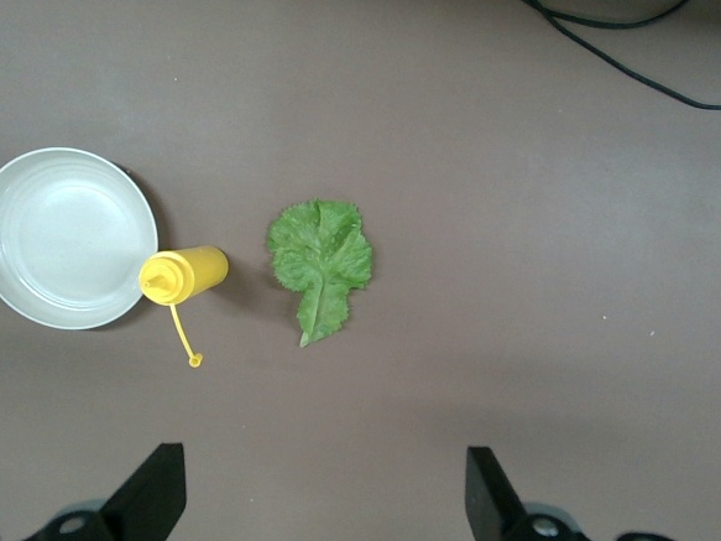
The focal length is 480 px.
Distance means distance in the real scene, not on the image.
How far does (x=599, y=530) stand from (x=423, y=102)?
22.86 inches

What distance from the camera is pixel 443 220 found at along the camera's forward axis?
0.559 metres

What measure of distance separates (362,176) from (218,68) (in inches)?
7.82

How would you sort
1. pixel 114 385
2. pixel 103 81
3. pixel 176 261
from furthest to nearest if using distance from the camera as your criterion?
pixel 114 385, pixel 103 81, pixel 176 261

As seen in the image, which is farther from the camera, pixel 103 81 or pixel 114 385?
pixel 114 385

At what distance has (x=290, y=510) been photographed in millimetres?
590

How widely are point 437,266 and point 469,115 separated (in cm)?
17.6

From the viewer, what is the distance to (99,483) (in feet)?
1.901

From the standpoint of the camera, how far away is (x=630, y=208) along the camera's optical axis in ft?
1.847

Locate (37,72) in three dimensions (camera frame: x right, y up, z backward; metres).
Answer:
(-0.356, 0.218, -0.529)

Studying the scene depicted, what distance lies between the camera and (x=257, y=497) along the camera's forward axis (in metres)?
0.587

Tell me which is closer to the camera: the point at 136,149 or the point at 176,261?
the point at 176,261

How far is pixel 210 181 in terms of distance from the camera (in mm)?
547

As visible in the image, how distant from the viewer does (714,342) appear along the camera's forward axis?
1.913 ft

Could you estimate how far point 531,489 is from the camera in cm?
59.6

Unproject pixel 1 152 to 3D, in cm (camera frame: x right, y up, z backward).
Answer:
(-40.3, 13.2, -53.7)

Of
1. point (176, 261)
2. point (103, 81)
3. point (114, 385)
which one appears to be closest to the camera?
point (176, 261)

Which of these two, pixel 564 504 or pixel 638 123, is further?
pixel 564 504

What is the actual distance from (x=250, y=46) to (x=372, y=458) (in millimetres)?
502

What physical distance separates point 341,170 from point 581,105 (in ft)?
0.934

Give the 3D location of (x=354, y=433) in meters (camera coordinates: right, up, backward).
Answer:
(-0.008, -0.200, -0.582)

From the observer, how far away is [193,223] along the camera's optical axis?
55.1 cm

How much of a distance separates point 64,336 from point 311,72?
419 mm
